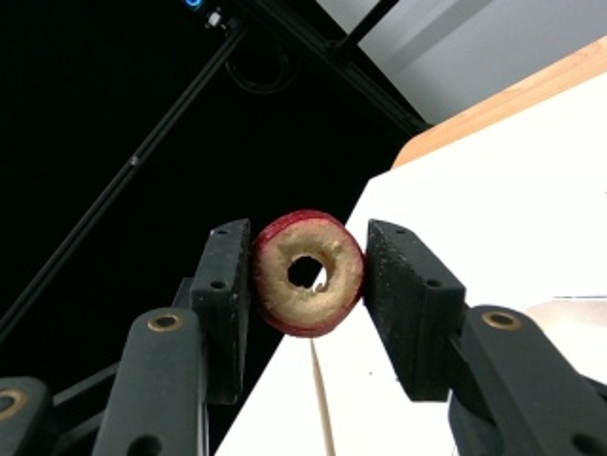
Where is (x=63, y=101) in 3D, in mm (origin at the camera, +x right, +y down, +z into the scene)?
(-664, -349, 1089)

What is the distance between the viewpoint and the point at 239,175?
4.234ft

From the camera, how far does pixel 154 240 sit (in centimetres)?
115.7

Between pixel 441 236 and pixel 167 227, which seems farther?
pixel 167 227

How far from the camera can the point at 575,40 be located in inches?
51.31

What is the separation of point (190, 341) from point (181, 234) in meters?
1.18

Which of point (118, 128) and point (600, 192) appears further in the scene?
point (118, 128)

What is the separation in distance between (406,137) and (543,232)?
1.23 metres

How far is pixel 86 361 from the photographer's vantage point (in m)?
1.05

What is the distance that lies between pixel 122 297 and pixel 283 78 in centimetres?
86.7

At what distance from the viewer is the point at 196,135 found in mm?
1244

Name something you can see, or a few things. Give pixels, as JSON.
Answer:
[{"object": "red ring slice", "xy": [310, 272]}]

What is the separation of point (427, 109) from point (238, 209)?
937 millimetres

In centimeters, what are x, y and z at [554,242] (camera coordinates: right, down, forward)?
(16.6, 0.9, 28.5)

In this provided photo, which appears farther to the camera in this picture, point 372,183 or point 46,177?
point 46,177

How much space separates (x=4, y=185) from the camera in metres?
1.00

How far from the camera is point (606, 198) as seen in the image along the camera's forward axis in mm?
274

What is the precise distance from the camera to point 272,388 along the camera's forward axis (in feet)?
1.60
